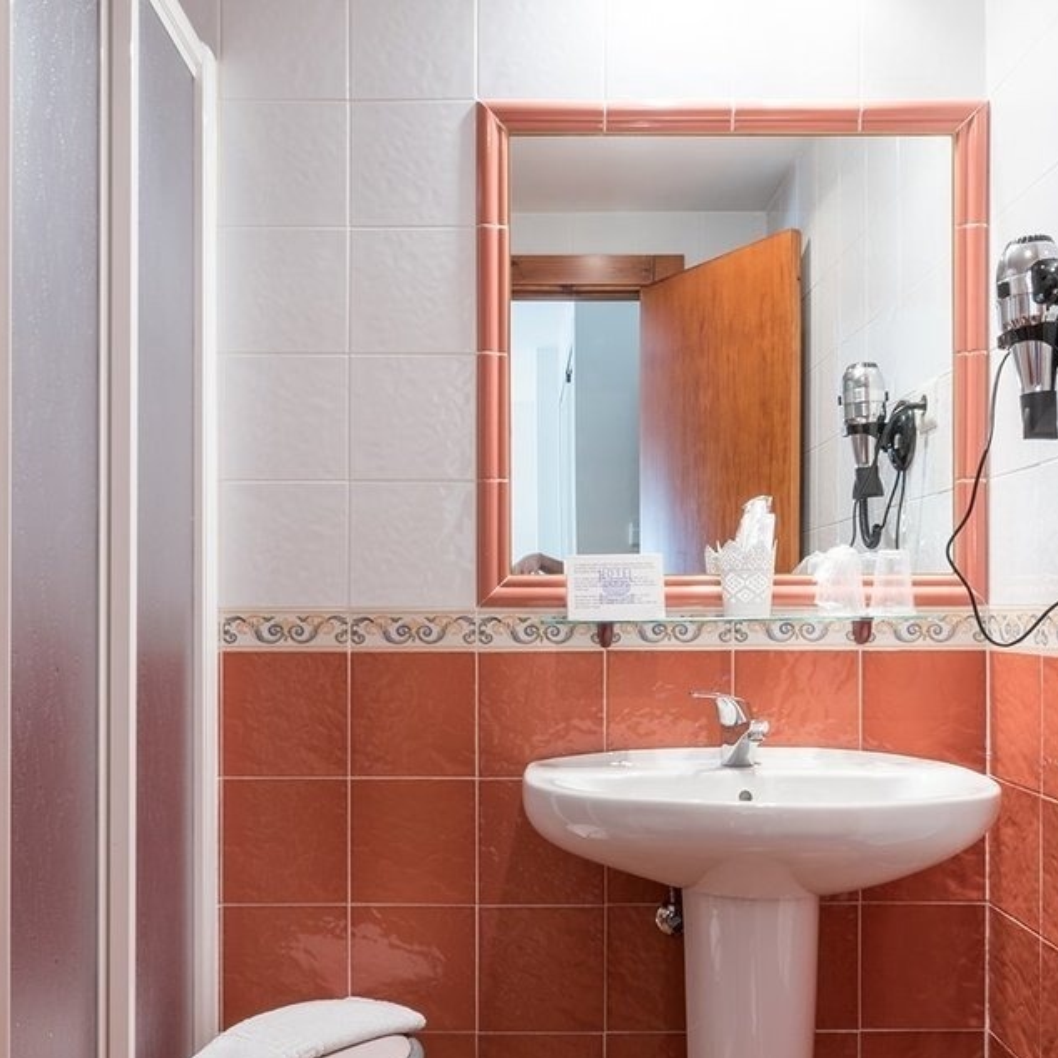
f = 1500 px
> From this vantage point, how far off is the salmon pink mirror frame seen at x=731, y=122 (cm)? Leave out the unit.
185.6
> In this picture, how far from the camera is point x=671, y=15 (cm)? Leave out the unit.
186.2
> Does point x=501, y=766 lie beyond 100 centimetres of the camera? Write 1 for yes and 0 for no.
1
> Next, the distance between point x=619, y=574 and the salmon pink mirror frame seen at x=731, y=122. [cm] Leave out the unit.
57.7
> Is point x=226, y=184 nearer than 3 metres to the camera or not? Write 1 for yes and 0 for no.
1
